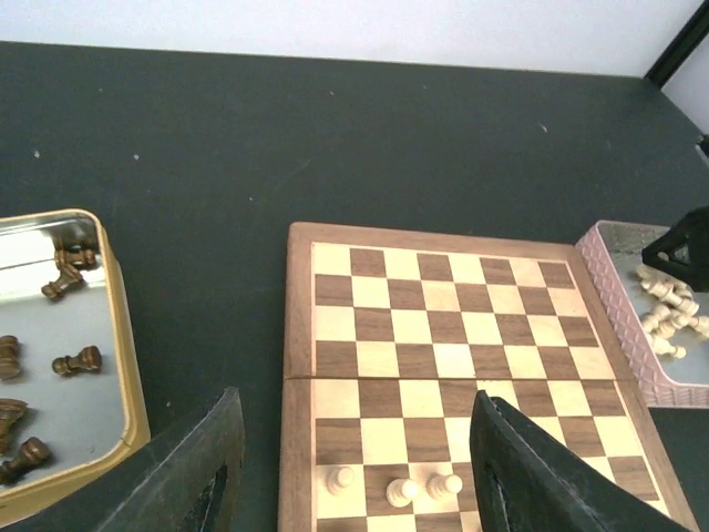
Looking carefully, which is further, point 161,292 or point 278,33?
point 278,33

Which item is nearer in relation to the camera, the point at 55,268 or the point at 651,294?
the point at 55,268

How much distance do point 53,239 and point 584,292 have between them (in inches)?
17.73

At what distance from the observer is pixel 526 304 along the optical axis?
15.02 inches

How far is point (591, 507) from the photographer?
5.2 cm

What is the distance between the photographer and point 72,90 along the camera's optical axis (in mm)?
463

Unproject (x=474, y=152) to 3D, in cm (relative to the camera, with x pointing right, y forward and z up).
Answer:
(14.6, 53.5, 14.4)

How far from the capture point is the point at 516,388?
33.2cm

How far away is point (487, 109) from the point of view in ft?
1.966

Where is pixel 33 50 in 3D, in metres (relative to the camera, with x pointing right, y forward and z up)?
(-0.367, 0.489, 0.249)

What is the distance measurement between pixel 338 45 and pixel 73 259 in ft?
1.506

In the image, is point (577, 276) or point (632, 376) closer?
point (632, 376)

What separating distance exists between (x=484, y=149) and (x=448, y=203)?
0.123m

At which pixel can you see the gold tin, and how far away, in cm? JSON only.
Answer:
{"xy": [116, 333], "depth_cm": 26.6}

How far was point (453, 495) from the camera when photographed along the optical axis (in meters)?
0.280

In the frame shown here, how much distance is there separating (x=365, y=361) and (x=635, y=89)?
2.383 ft

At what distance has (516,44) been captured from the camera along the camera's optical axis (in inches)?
26.84

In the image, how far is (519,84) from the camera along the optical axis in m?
0.657
